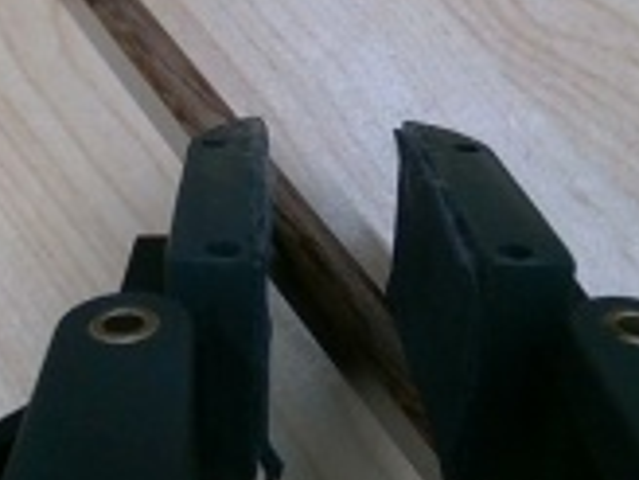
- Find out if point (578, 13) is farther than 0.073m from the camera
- yes
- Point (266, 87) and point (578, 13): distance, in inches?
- Around 2.0in, point to point.
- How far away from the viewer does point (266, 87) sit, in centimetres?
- Maybe 12.1cm.
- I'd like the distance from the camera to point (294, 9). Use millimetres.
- It's 126mm away.
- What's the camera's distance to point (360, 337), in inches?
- I'd estimate 4.3in.
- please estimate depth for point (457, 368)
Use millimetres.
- Around 78mm.
